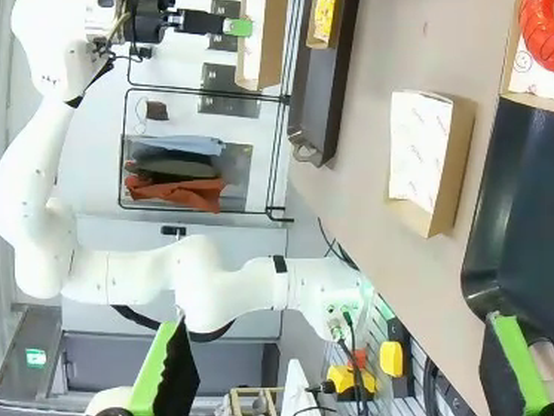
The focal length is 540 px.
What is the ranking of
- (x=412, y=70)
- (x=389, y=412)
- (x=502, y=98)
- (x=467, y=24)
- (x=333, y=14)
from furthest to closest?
(x=389, y=412) > (x=333, y=14) > (x=412, y=70) > (x=467, y=24) > (x=502, y=98)

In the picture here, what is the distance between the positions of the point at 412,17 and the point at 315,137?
1.356ft

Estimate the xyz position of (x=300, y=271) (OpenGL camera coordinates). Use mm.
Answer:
(49, -132, -1122)

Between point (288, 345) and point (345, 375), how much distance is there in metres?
3.569

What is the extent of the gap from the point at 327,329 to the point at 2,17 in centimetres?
377.9

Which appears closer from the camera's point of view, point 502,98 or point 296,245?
point 502,98

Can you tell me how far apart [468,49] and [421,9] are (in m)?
0.134

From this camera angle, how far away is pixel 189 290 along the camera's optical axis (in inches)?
40.80

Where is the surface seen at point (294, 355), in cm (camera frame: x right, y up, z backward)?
(13.3, -122.5, -435.8)

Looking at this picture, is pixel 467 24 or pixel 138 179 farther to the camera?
pixel 138 179

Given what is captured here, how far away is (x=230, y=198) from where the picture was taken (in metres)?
4.594

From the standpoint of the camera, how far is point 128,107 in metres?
4.245

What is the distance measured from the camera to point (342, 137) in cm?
88.6

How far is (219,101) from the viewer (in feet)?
14.353

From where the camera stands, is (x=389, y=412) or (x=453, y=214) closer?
(x=453, y=214)

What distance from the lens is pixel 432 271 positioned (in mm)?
572

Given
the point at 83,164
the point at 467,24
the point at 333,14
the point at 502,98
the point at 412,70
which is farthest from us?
the point at 83,164

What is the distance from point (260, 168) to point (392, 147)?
3.970 meters

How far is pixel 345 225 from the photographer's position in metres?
0.855

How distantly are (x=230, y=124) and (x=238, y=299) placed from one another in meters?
3.487

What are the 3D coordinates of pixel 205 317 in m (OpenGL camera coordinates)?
(-0.141, -0.214, -1.038)

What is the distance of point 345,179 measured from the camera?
865 mm

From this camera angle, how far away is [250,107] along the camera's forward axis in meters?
4.425
